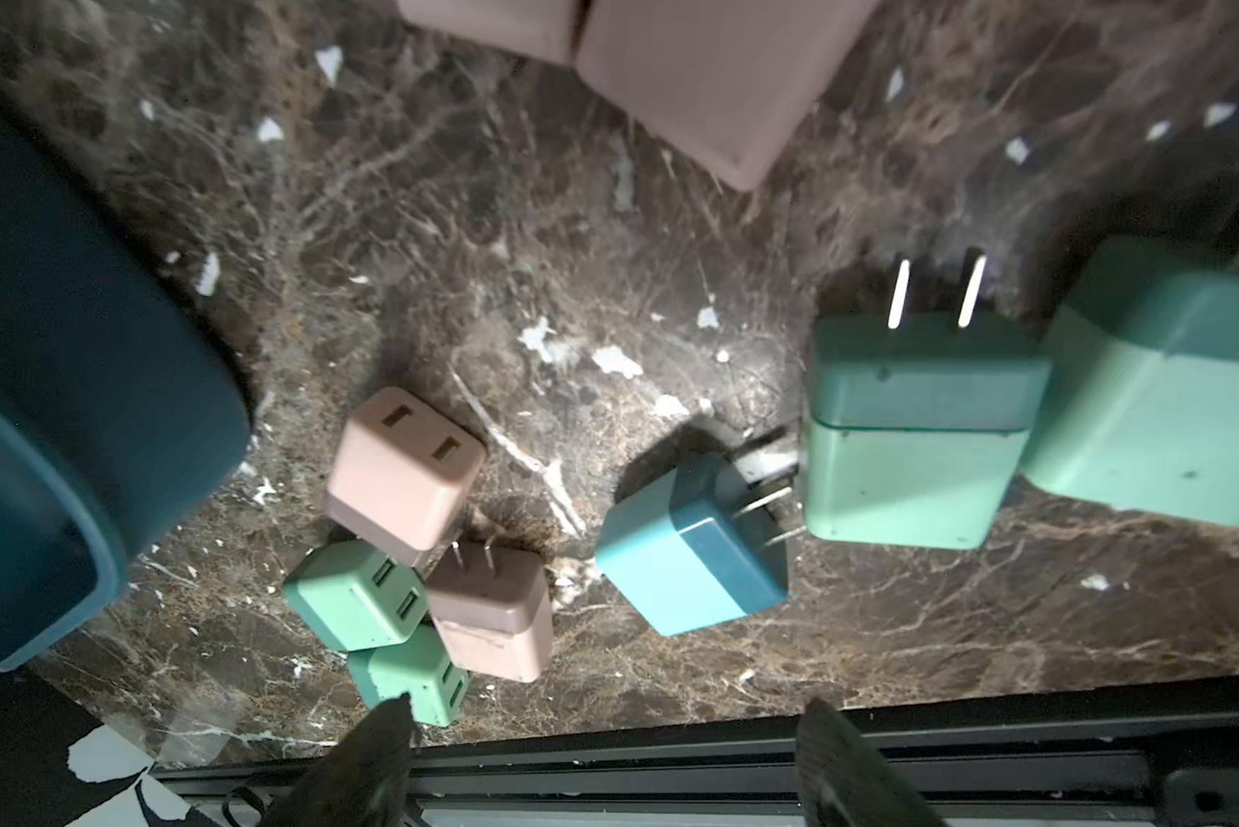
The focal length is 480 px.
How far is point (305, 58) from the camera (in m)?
0.120
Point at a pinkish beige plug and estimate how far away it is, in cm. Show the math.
Position in the image: (405, 467)
Opposite edges: (357, 535), (437, 412)
Size in pixels = √((437 − 357)² + (535 − 412)²) = 147 px
Physical size ≈ 4.9 cm
Depth = focal length × physical size / size in pixels = 480 × 4.9 / 147 = 16.0 cm
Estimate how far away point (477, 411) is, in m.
0.163
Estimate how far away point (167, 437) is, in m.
0.155
